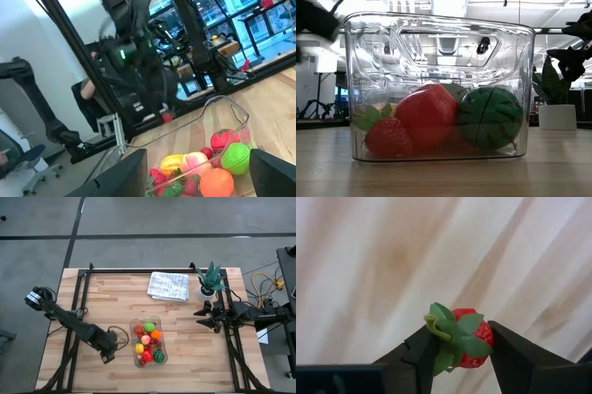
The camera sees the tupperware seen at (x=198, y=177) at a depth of 30.6cm.
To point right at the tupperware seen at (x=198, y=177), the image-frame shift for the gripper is down.
